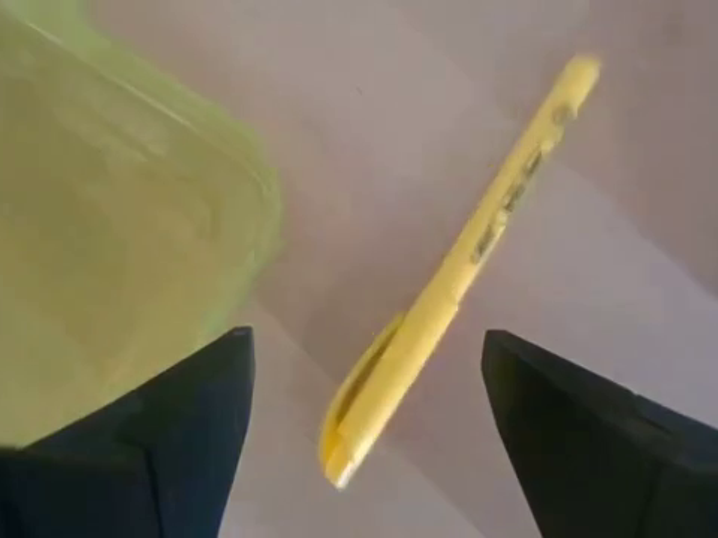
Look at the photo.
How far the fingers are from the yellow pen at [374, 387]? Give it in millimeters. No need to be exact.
~34 mm

